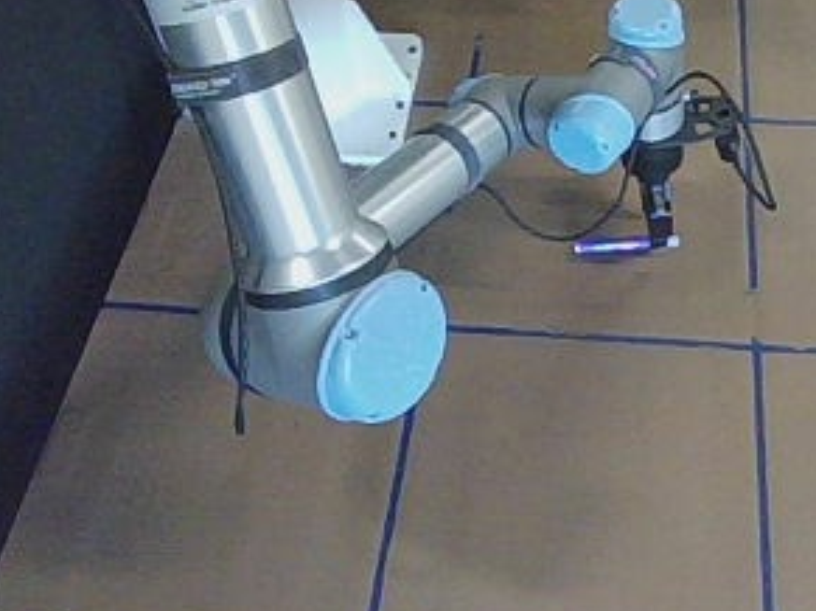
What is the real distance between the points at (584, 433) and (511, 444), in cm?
8.3
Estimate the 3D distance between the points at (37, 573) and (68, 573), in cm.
3.4
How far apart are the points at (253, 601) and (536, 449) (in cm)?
33.6
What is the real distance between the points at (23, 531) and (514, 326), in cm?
58.2
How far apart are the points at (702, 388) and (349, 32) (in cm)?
66.7
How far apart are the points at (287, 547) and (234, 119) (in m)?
0.543
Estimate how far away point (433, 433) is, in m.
1.168
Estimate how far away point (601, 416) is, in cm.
118.3
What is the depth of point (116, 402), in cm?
118.9
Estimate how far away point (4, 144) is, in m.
1.182
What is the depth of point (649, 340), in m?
1.242
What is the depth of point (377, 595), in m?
1.059
